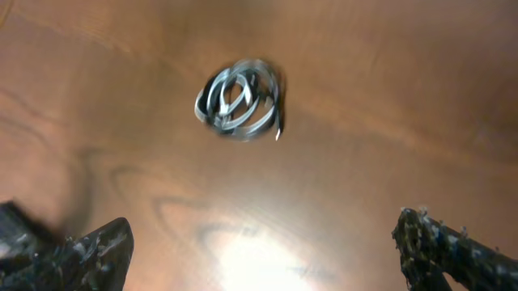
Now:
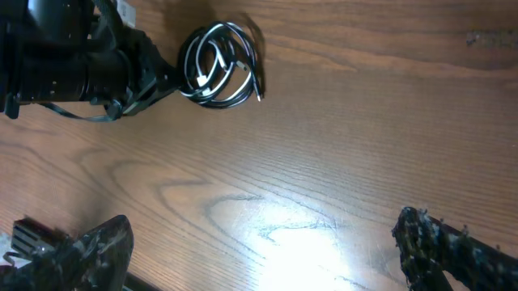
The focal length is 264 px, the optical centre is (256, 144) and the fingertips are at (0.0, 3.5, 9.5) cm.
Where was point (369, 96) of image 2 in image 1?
[378, 160]
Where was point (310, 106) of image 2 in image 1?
[321, 158]
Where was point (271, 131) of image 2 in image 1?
[281, 171]
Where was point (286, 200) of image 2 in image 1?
[281, 240]
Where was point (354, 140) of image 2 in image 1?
[356, 196]
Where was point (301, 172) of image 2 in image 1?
[302, 215]
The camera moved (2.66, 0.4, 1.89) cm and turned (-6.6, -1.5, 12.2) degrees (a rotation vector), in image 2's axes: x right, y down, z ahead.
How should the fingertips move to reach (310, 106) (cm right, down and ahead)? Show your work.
Match in image 1: (321, 158)
Lens distortion: small
Corrected for the turn = (321, 158) rotated by (6.6, 1.5, -12.2) degrees = (327, 113)
Shift in x = 327 - 310 = 17 px
Pixels from centre = 327 - 256 = 71 px
Depth = (focal length * move right - pixels from centre * move ahead) / shift = (264 * 2.66 - 71 * 1.89) / 17 = (702.24 - 134.19) / 17 = 568.05 / 17 = 33.4 cm
Right of the camera = (x - centre x) * depth / focal length = (310 - 256) * 33.4 / 264 = 6.8 cm
Down from the camera = (y - centre y) * depth / focal length = (106 - 144) * 33.4 / 264 = -4.8 cm
Offset = (right, down, depth) - fingertips = (6.8, -4.8, 33.4) - (0.0, 3.5, 9.5) = (6.8, -8.3, 23.9) cm
Would closing now pinch that exact spot? no
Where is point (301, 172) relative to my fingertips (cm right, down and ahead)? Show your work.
Match in image 1: (302, 215)
Lens distortion: small
Corrected for the turn = (302, 215) rotated by (6.6, 1.5, -12.2) degrees = (319, 172)
Shift in x = 319 - 301 = 18 px
Pixels from centre = 319 - 256 = 63 px
Depth = (focal length * move right - pixels from centre * move ahead) / shift = (264 * 2.66 - 63 * 1.89) / 18 = (702.24 - 119.07) / 18 = 583.17 / 18 = 32.4 cm
Right of the camera = (x - centre x) * depth / focal length = (301 - 256) * 32.4 / 264 = 5.5 cm
Down from the camera = (y - centre y) * depth / focal length = (172 - 144) * 32.4 / 264 = 3.4 cm
Offset = (right, down, depth) - fingertips = (5.5, 3.4, 32.4) - (0.0, 3.5, 9.5) = (5.5, -0.1, 22.9) cm
Would closing now pinch that exact spot? no
